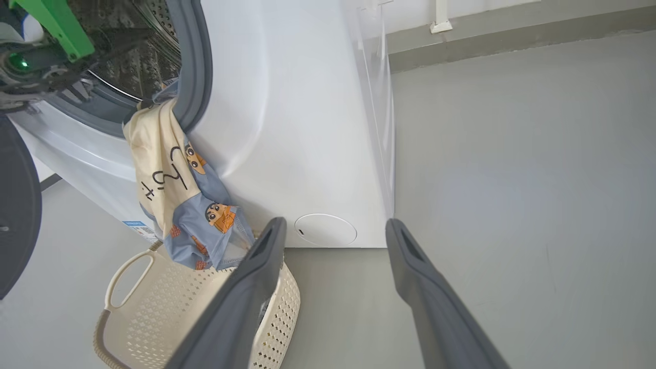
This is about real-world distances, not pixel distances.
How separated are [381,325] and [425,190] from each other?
0.890 feet

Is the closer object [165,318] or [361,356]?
[361,356]

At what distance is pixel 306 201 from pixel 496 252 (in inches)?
12.25

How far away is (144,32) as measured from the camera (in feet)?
1.859

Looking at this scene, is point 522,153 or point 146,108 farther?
point 522,153

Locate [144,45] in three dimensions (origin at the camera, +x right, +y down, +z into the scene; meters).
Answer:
(-0.420, -0.312, 0.555)

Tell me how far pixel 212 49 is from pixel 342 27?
133 mm

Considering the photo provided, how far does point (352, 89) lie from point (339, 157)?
0.274 ft

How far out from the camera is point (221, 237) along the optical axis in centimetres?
35.2

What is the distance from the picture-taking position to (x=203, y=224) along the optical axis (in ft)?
1.147

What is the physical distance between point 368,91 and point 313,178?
130mm

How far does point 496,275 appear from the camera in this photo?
0.368 meters

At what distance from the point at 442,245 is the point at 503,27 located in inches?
28.77

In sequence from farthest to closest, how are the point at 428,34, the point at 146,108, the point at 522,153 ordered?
the point at 428,34, the point at 522,153, the point at 146,108

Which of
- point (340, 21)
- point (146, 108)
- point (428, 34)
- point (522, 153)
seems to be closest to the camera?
point (340, 21)

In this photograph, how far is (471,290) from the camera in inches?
14.33

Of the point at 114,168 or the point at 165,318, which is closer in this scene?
the point at 114,168

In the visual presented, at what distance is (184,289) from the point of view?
48.4cm

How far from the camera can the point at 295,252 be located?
19.83 inches

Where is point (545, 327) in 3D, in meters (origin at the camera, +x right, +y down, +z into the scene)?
(0.281, 0.188, 0.307)

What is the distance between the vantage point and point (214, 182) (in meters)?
0.348

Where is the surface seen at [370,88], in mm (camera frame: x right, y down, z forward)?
(43, -92, 248)

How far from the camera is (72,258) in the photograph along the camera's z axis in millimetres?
708
